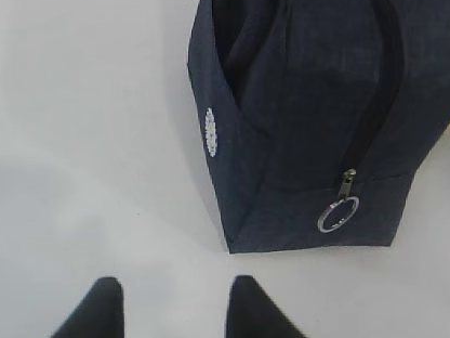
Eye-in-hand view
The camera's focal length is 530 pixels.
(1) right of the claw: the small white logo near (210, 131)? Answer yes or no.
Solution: Yes
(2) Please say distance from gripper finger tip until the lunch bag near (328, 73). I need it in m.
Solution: 0.184 metres
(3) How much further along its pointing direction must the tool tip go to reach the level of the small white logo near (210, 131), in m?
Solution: 0.266 metres
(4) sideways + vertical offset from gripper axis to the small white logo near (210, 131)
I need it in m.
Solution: Right by 0.028 metres, down by 0.036 metres
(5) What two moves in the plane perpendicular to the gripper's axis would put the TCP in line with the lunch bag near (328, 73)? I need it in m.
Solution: Right by 0.078 metres, up by 0.024 metres
